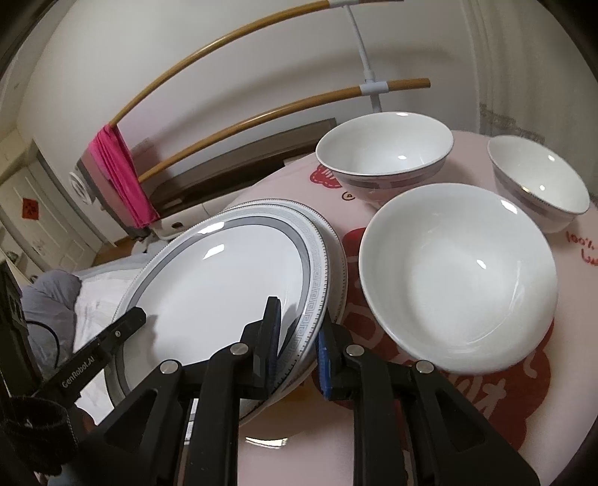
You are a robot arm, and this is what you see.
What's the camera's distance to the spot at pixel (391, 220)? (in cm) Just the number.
12.6
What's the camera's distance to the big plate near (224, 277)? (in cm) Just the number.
18.5
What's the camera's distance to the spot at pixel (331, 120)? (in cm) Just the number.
117.9
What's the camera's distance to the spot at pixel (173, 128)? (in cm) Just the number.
129.0
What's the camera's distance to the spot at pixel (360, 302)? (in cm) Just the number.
16.5
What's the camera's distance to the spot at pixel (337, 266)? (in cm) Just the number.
14.2
